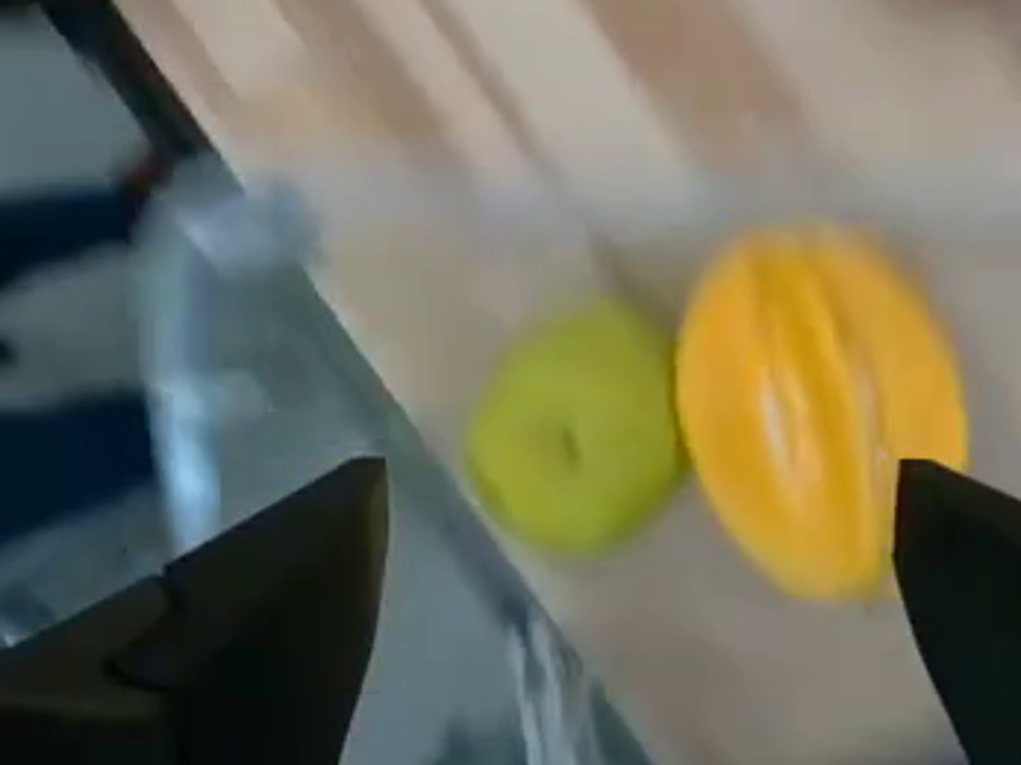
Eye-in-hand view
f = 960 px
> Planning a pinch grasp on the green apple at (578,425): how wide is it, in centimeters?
7.2
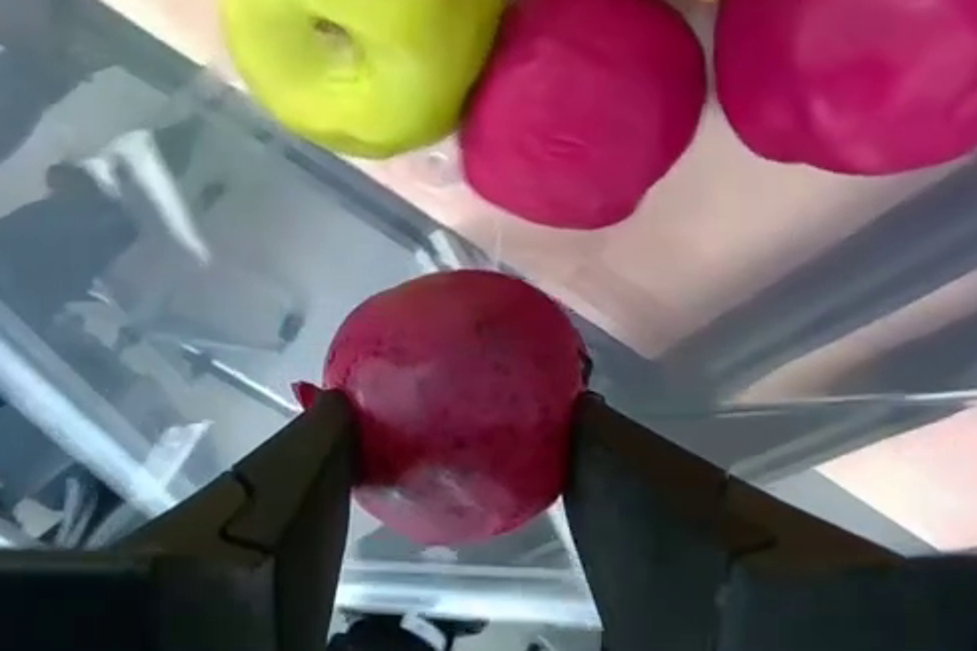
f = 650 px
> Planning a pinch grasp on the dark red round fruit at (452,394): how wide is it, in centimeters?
3.6
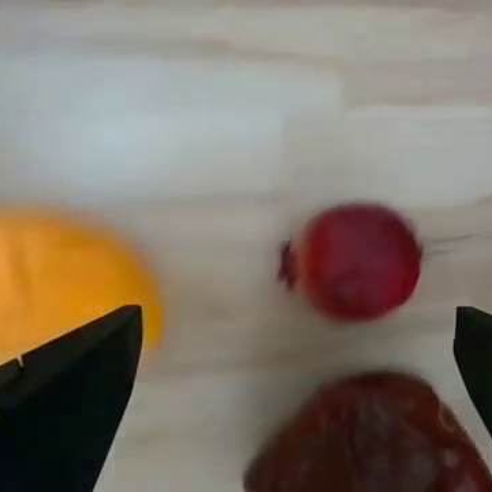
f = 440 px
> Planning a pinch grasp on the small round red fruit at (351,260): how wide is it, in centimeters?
4.5
